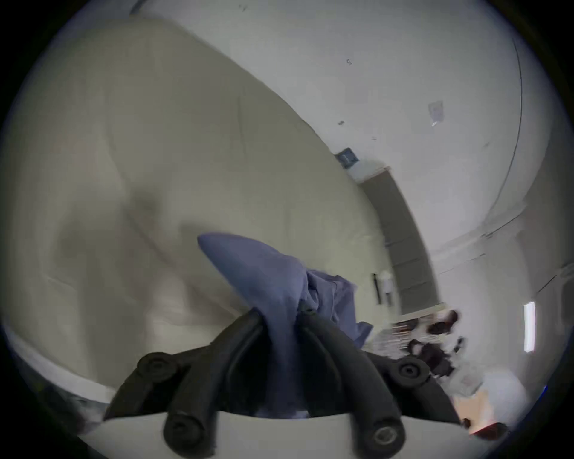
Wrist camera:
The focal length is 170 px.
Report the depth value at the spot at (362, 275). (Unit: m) Around 0.59 metres
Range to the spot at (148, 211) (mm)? Around 148 millimetres
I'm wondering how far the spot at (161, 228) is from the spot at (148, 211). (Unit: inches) Around 1 inch
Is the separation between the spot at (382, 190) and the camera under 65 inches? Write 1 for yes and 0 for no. 1
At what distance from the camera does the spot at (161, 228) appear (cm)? Around 16 centimetres
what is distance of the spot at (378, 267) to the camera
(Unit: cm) Around 80 centimetres
